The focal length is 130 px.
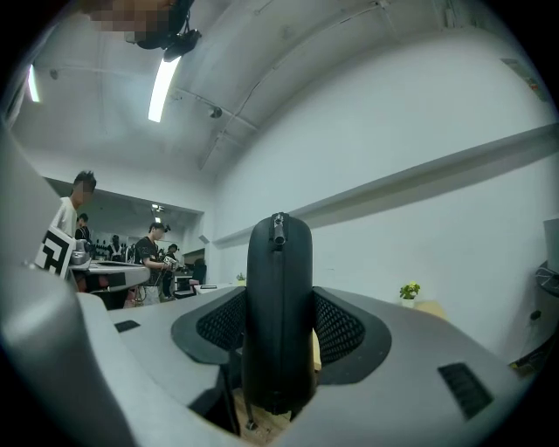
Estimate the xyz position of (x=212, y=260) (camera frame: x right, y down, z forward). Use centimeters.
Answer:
(-134.6, 80.3, 250.1)

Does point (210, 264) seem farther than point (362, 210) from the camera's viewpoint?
Yes

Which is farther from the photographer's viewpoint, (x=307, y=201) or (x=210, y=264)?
(x=210, y=264)

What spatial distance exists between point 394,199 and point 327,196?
0.449m

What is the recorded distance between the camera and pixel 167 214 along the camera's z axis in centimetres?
450.0

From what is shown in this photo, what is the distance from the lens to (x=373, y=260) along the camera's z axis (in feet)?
2.415

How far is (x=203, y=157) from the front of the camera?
8.532ft

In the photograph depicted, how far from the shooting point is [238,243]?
200.9 cm

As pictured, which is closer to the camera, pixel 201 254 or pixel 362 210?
pixel 362 210

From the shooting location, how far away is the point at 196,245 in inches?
152.37

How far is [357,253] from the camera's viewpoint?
2.685ft

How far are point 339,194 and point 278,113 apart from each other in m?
1.582

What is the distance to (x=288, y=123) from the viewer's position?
1349 millimetres

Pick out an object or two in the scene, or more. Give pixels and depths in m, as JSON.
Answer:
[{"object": "black oval zippered hard case", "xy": [279, 262], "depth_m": 0.094}]

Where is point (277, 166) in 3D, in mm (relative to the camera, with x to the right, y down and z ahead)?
(-7, -599, 1359)

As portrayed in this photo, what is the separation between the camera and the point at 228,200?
2.178m

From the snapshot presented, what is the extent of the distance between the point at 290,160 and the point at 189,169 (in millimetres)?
2657

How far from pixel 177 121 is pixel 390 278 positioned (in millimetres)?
3353
